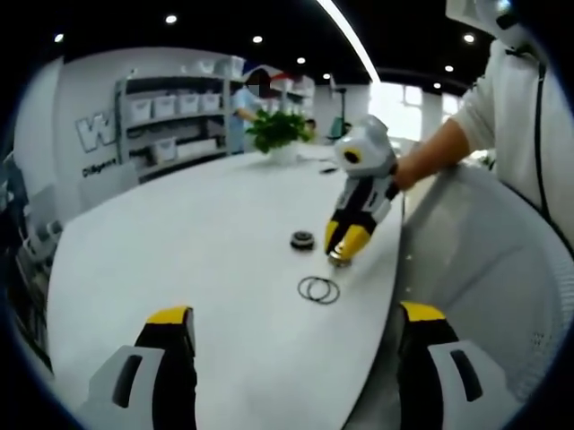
Operator: Need depth of the surface at (210, 166) from the camera. In inches, please. A rough figure will do.
Robot: 41
Operator: Is the surface at (281, 362) further back in the scene than the surface at (228, 64)? (yes/no)
Robot: No
Operator: Does the surface at (358, 107) or the surface at (189, 176) sit farther from the camera?
Robot: surface at (358, 107)
Operator: How much more distant from the viewpoint is the surface at (141, 124) than the surface at (368, 145)? In inches, please. A rough figure will do.
Robot: 45
